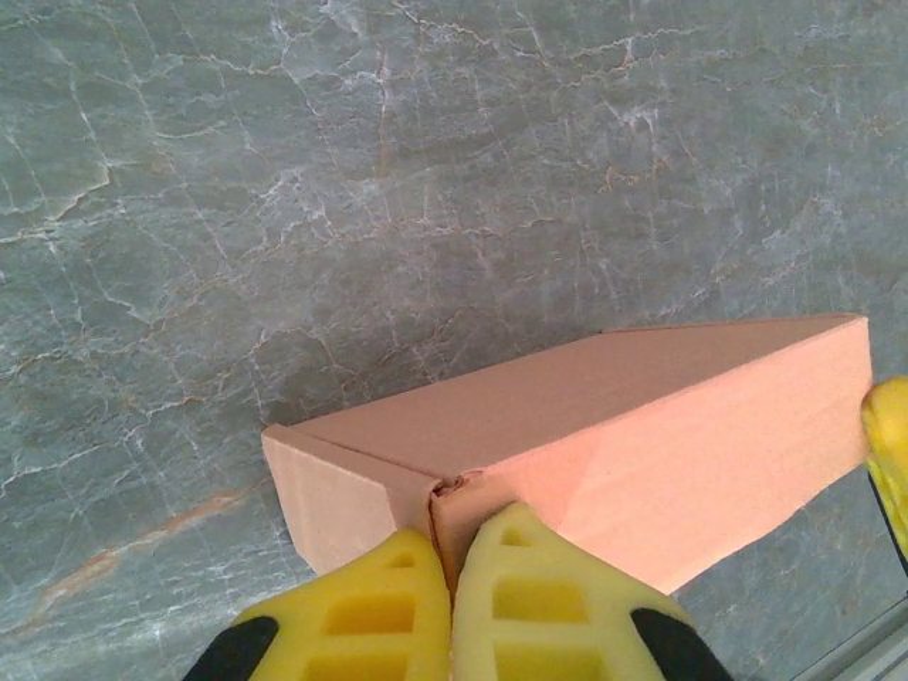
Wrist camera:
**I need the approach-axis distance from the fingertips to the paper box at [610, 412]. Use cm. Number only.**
2.5

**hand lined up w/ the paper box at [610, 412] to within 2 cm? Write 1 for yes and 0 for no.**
0

